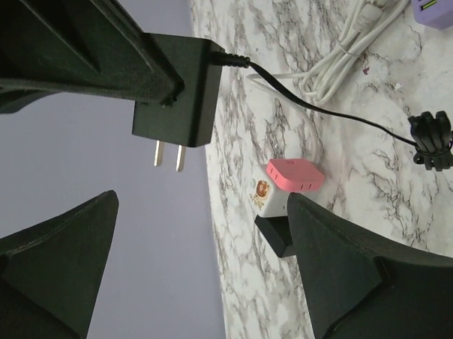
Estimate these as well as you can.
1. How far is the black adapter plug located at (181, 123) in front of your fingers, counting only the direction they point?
1.7 cm
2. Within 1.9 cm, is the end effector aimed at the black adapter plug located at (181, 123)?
no
